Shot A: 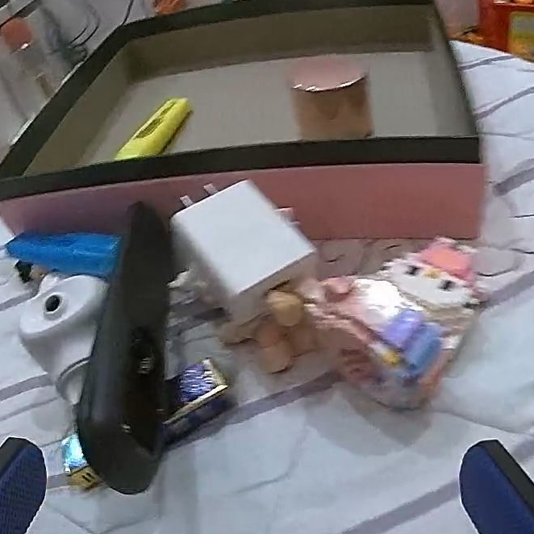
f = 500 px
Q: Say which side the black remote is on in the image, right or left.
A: Left
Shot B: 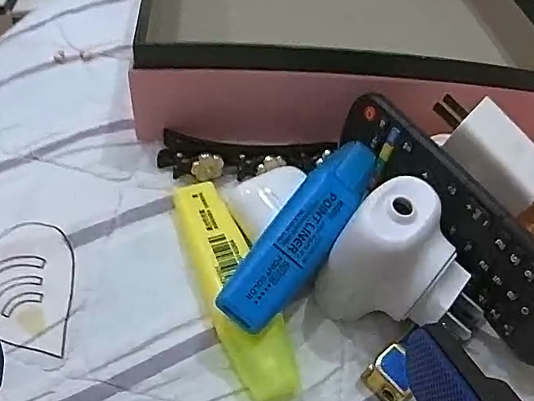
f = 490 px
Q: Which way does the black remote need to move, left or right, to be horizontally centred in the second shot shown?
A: Left
